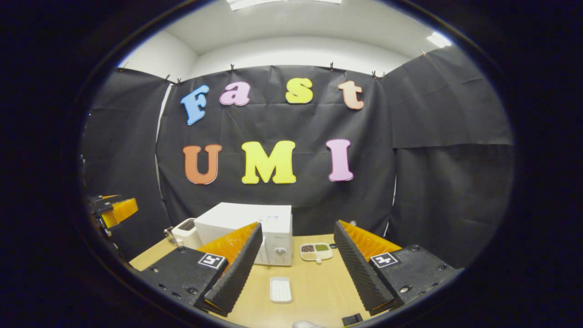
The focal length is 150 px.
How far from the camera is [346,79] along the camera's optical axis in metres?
0.93

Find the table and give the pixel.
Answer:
(319, 291)

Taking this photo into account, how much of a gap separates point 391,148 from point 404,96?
1.625 feet

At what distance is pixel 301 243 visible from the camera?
2.421 feet

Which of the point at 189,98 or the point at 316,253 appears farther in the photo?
the point at 189,98

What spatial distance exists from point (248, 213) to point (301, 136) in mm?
632

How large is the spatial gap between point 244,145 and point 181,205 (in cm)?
78.7

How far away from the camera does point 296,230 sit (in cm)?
94.3

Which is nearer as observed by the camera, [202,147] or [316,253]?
[316,253]

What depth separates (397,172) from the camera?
3.055 ft

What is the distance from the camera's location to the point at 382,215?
0.97 m

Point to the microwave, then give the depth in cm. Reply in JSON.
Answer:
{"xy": [278, 236], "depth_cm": 48.5}

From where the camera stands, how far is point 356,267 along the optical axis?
70 mm

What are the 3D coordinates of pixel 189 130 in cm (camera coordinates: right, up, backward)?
(-79.1, 31.2, -85.9)

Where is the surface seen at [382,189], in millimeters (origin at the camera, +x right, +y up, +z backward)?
(671, -193, -951)

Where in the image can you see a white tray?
(280, 289)

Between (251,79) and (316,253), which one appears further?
(251,79)

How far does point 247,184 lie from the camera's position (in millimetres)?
935

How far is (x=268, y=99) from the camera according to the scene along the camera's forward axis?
920mm

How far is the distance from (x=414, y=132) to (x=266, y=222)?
108.6cm
